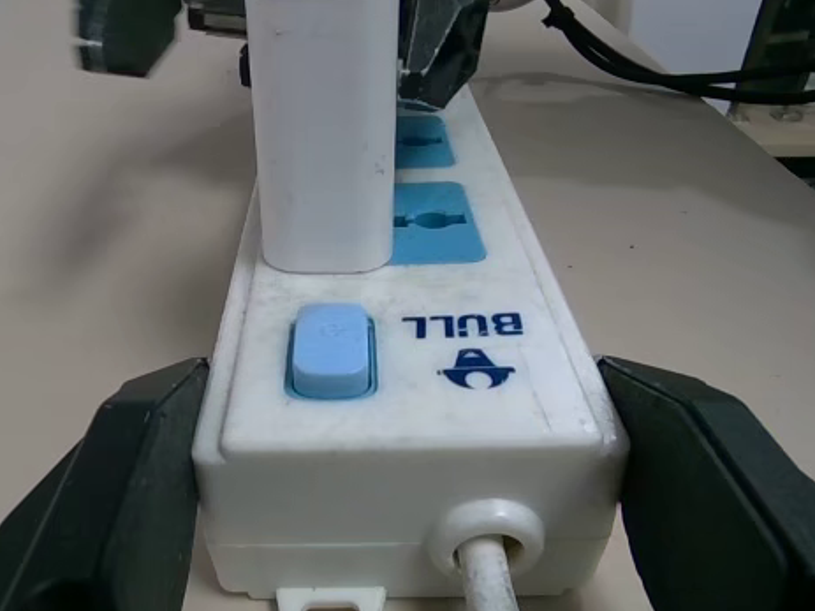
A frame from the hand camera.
will need to grip the blue switch, how wide is it
Answer:
0.5 inches
